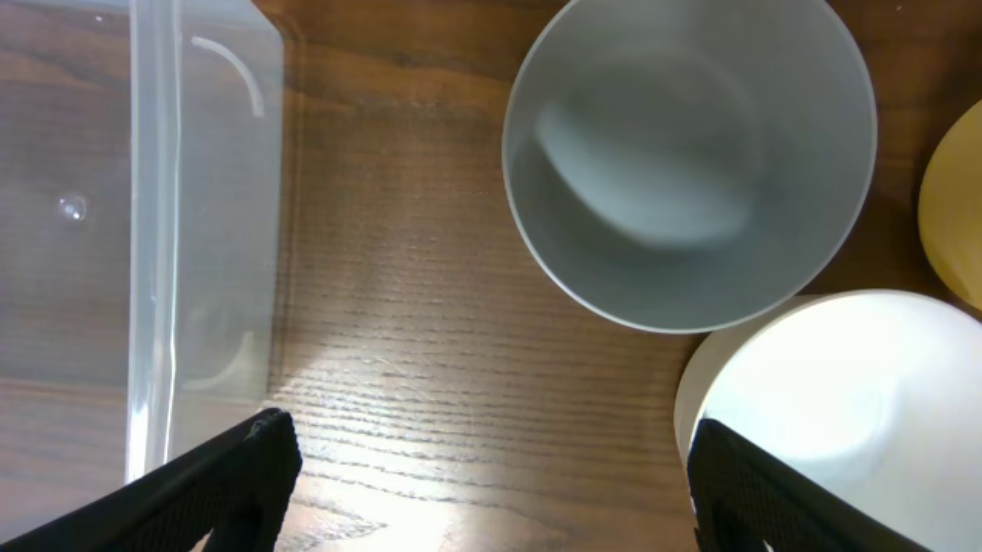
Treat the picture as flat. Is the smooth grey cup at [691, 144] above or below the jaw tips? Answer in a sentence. The smooth grey cup at [691, 144] appears above the jaw tips in the picture.
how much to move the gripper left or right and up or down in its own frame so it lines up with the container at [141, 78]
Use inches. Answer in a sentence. The sideways and vertical offset from the gripper's axis to the container at [141, 78] is 5.5 inches to the left and 2.4 inches up.
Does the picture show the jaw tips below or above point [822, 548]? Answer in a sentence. The jaw tips appear above point [822, 548] in the picture.
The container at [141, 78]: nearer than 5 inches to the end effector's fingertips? nope
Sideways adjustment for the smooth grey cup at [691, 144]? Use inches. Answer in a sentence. Laterally, the smooth grey cup at [691, 144] lies away from the gripper tips by 3.3 inches to the right.
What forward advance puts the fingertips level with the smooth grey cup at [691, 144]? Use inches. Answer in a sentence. The fingertips would draw level with the smooth grey cup at [691, 144] after a forward move of 5.4 inches.
